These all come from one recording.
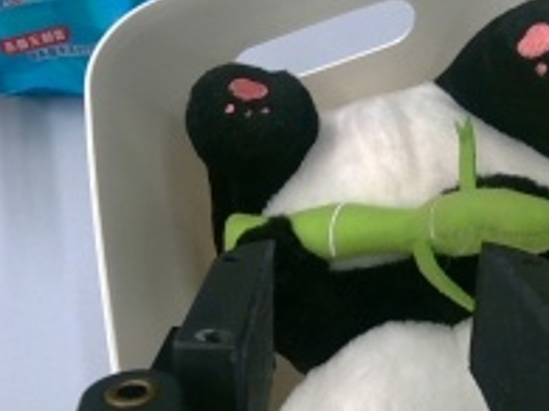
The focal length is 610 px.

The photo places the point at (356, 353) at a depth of 194 mm.
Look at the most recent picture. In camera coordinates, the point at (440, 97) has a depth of 231 mm.
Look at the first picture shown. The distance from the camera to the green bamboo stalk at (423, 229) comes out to 183 mm.
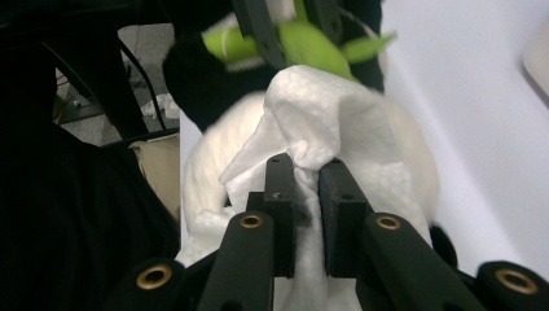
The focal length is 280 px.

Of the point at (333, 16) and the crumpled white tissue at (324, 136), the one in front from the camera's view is the crumpled white tissue at (324, 136).
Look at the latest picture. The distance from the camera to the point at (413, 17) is 316 mm.
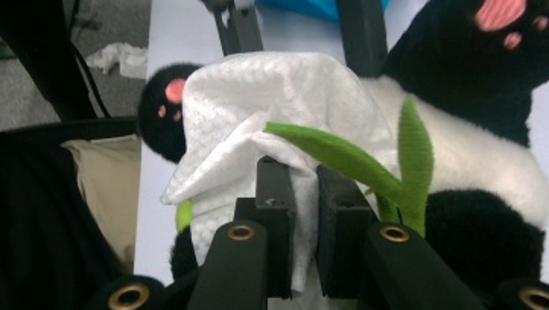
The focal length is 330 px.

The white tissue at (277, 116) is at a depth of 99 mm.
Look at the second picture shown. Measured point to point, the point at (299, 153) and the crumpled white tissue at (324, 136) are 10 mm apart.
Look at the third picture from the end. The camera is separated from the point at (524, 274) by 88 mm.
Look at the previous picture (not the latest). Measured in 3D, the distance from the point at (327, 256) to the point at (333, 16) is 98 mm.
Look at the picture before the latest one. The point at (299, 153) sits 95 mm from the camera.
